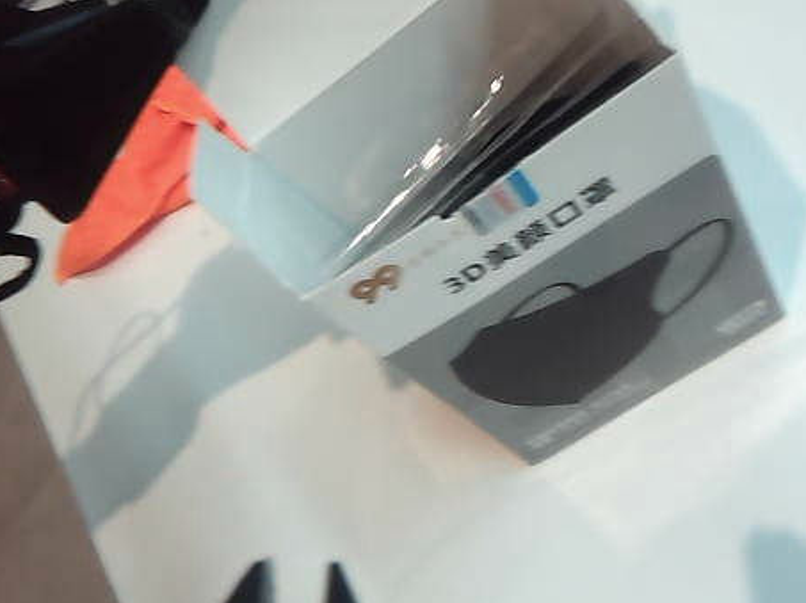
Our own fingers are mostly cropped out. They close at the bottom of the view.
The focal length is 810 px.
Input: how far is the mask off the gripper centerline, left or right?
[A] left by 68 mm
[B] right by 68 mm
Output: B
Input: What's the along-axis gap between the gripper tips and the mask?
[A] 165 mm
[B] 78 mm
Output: A
